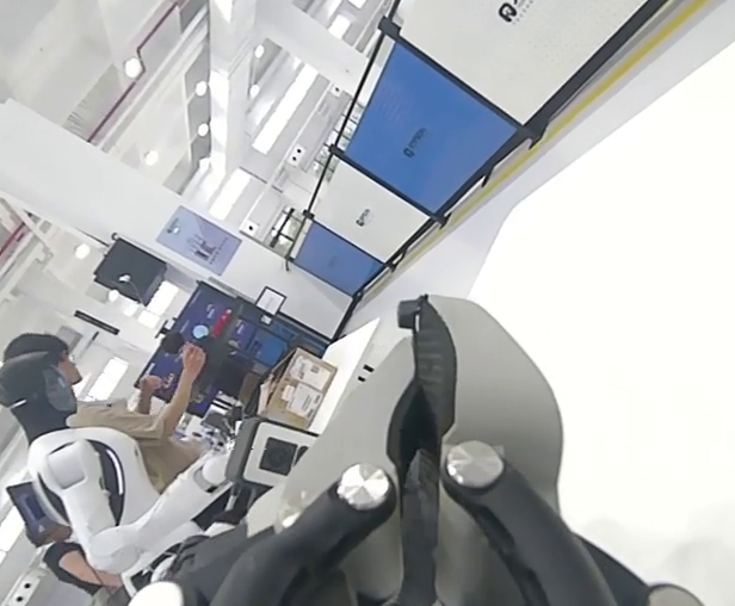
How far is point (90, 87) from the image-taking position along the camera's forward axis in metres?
4.886

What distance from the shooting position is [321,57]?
5.779 metres

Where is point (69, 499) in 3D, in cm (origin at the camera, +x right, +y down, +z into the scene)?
(-63.7, 44.1, 128.6)

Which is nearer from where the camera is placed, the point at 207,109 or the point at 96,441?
the point at 96,441

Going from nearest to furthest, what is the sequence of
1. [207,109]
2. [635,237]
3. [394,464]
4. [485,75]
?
[394,464], [635,237], [485,75], [207,109]

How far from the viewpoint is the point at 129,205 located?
3854mm

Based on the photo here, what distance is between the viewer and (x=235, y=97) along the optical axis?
5871mm

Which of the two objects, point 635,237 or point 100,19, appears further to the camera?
point 100,19

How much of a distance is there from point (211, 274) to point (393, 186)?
1.416 metres

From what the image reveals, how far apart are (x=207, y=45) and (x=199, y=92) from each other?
0.445 m

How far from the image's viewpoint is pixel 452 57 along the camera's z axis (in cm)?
251.7

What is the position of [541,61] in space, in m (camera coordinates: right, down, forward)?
(0.787, -1.066, 2.314)

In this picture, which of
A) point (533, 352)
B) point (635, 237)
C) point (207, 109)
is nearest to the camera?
point (635, 237)

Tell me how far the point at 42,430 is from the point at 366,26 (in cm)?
547.6

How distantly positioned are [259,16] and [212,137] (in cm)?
128.7

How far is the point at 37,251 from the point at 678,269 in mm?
5322

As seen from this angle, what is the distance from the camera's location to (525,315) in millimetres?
513

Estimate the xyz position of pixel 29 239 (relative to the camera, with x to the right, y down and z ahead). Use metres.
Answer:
(-2.576, -0.474, 4.773)

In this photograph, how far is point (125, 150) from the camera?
543.7 cm

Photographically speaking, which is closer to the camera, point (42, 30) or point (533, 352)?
point (533, 352)

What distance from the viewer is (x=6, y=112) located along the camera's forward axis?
3.706 metres

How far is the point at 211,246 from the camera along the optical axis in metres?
3.995

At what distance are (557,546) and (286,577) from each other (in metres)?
0.037
